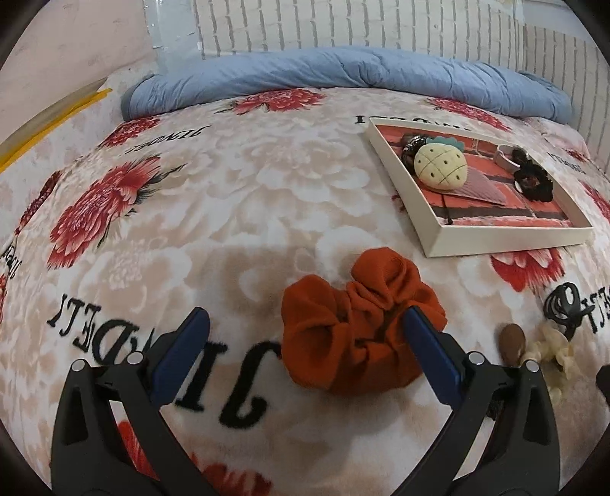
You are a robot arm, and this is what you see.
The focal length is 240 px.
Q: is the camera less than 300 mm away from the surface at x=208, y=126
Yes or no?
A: no
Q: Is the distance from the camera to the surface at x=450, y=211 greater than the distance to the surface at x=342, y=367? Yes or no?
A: yes
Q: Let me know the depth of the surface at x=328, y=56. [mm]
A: 573
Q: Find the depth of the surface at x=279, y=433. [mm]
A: 94
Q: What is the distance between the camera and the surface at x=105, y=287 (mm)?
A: 161
